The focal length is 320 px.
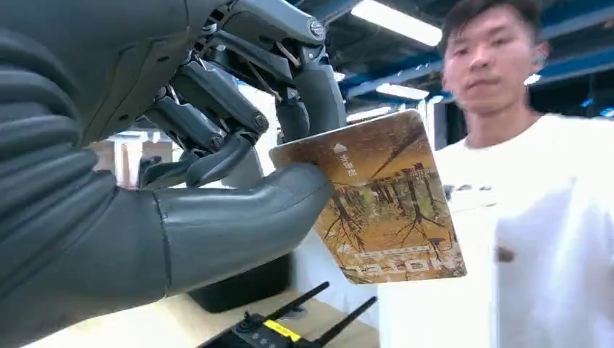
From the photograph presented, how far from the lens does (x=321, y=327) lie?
51.9cm
